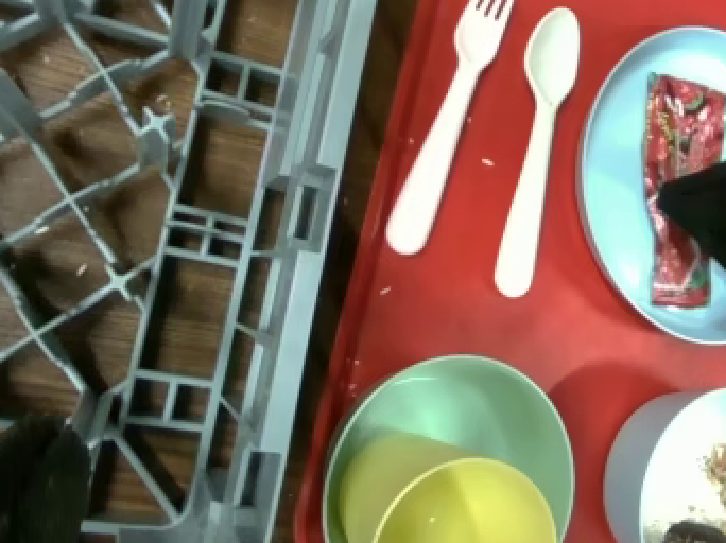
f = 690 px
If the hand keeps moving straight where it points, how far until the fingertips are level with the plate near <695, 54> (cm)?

34.1

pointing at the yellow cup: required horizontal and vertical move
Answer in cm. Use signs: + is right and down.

[1.6, 19.4]

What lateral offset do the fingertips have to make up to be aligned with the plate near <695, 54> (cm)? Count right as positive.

16.9

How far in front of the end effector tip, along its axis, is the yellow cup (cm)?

14.4

